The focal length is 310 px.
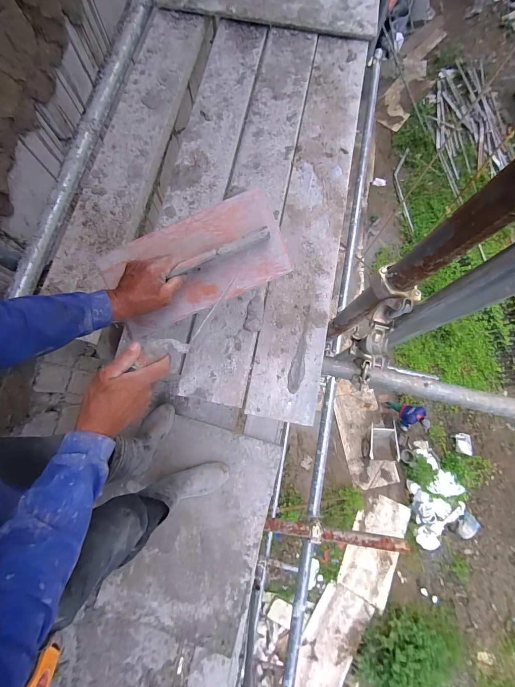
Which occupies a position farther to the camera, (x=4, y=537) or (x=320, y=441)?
(x=320, y=441)

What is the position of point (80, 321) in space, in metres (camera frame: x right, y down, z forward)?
(-0.248, -0.033, 0.433)

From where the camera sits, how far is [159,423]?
1.144 metres

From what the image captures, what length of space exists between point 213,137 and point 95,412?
72.5 cm

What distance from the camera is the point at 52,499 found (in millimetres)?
344

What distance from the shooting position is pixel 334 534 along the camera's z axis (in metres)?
1.160

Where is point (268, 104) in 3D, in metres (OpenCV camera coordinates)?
(0.029, -0.623, 0.774)

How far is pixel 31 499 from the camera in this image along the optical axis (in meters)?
0.344

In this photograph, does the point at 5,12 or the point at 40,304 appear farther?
the point at 5,12

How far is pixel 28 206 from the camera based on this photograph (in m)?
0.893

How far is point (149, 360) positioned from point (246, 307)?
1.042 ft

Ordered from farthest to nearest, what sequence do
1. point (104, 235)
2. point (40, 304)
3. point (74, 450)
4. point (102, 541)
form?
point (104, 235) > point (102, 541) > point (40, 304) > point (74, 450)

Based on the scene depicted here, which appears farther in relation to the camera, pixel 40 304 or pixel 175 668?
pixel 175 668

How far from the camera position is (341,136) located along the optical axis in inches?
30.57

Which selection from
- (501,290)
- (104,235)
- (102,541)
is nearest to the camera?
(501,290)

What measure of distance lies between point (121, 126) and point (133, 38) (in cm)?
26.4

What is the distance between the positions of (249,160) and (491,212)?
617 mm

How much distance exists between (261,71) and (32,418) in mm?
1292

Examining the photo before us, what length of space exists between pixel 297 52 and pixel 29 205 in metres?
0.873

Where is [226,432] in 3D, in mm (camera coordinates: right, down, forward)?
(-118, 331, 1179)

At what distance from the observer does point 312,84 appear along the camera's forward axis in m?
0.781

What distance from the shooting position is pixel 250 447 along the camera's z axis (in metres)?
1.163

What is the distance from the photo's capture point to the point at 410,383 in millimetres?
713
